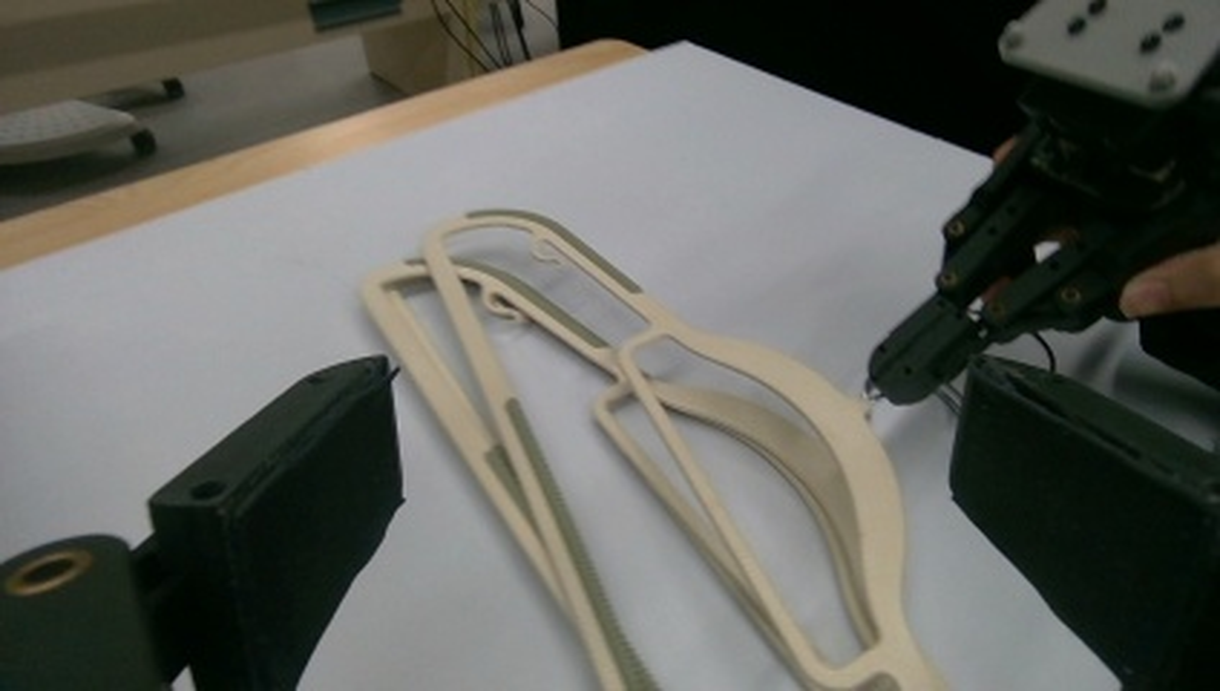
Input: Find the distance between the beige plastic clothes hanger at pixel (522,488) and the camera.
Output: About 25.5 centimetres from the camera.
